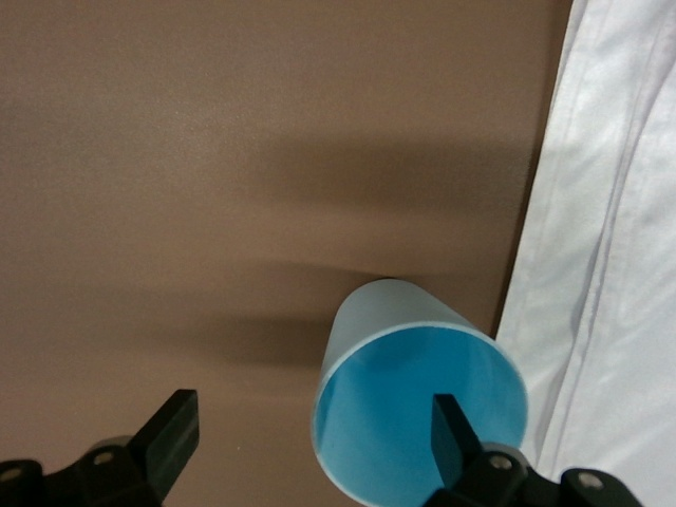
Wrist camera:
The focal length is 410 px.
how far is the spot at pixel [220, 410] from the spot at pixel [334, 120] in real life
Around 6.6 inches, point to point.

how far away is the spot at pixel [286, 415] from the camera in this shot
That's 9.1 inches.

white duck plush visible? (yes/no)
no

